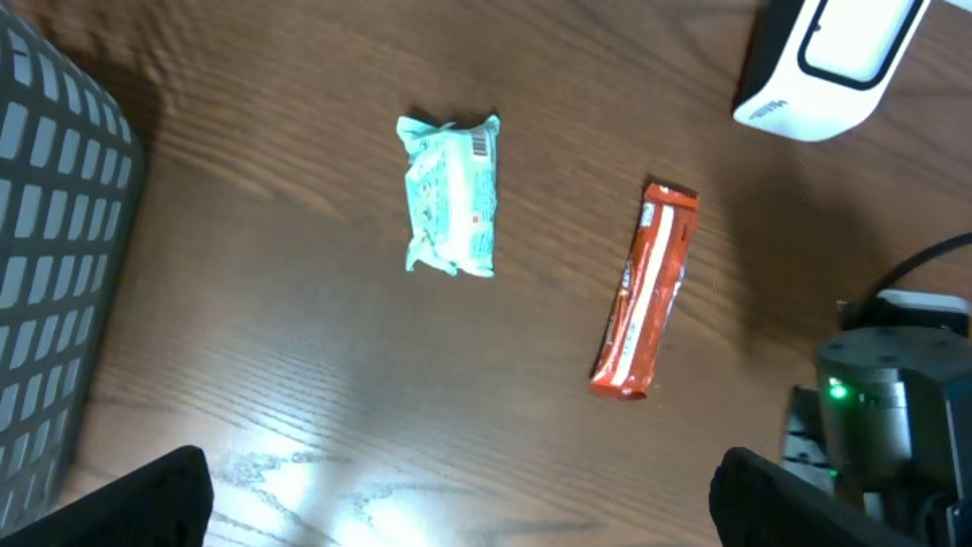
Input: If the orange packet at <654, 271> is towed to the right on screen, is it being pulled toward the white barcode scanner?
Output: yes
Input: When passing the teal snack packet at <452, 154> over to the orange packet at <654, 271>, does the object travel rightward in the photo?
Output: yes
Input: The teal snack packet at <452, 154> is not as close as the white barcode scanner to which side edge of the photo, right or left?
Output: right
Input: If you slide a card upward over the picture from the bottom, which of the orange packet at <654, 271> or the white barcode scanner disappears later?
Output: the white barcode scanner
